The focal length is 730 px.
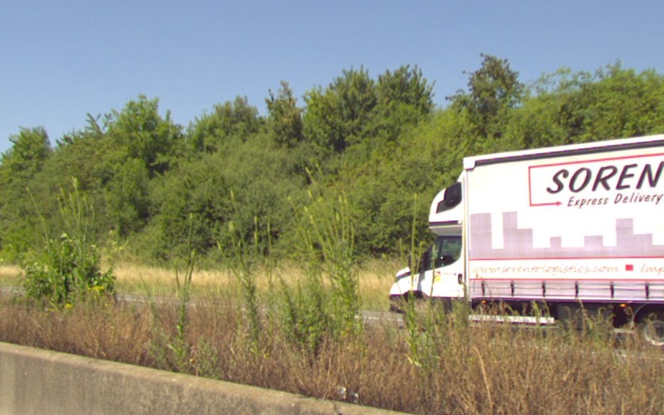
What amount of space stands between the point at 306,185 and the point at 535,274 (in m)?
22.4

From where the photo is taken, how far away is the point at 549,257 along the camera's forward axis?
14521 millimetres

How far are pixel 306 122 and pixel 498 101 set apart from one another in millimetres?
11198

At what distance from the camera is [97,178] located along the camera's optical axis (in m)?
47.8

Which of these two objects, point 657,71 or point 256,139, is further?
point 256,139

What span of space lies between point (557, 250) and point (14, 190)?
1904 inches

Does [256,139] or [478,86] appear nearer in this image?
[478,86]

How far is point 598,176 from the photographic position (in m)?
13.7

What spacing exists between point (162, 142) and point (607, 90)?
29.3 m

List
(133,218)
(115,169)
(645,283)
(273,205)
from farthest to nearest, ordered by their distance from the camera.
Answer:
(115,169) → (133,218) → (273,205) → (645,283)

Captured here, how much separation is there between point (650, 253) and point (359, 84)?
24.8 metres

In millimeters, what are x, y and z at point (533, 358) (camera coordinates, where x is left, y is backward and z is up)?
(-3245, -11932, -2380)

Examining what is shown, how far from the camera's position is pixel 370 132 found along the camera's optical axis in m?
33.1

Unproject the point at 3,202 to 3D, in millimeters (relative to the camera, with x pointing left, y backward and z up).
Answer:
(24482, -53753, 325)

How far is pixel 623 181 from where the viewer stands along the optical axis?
1344 cm

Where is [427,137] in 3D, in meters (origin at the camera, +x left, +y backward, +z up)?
(-3.94, -30.64, 2.82)

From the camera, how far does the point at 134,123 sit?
4797 centimetres

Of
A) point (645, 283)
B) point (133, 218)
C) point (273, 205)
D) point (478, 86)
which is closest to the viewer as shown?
point (645, 283)

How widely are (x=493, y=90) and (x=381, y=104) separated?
6631mm

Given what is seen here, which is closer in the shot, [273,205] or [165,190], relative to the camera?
[273,205]

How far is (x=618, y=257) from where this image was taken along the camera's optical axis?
44.0 ft

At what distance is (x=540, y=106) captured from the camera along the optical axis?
27.6 m

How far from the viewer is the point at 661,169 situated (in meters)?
13.1
